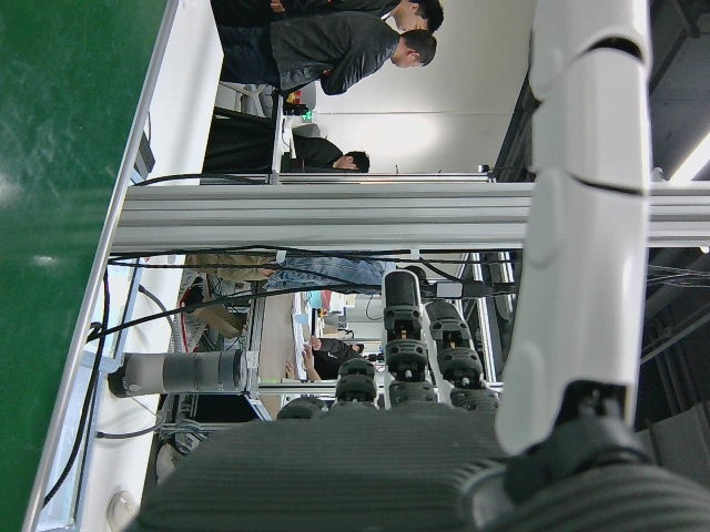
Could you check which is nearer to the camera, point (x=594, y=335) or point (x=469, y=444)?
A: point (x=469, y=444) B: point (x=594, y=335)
B
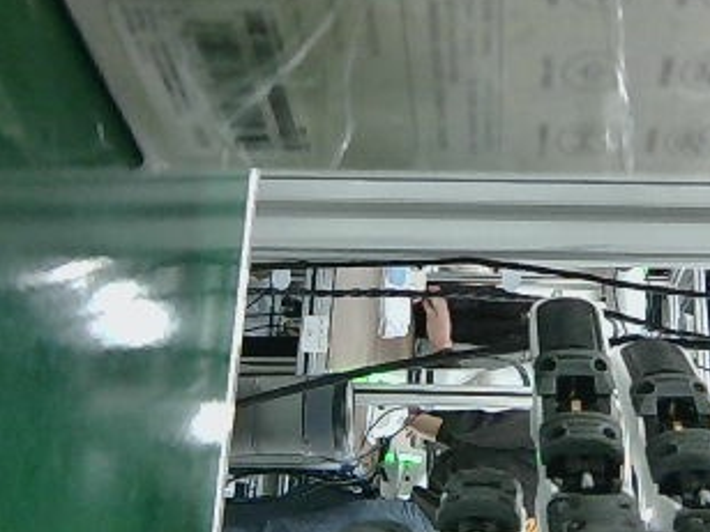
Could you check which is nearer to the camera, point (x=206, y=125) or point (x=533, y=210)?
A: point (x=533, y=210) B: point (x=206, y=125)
B
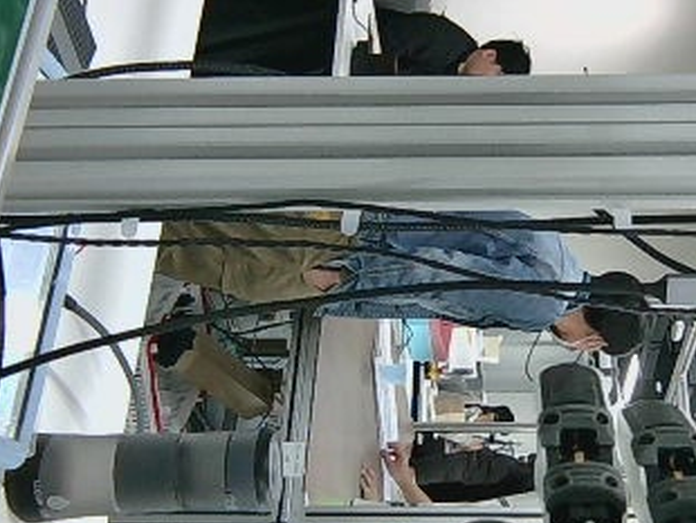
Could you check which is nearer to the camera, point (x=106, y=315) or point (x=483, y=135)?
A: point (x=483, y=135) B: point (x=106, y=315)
A
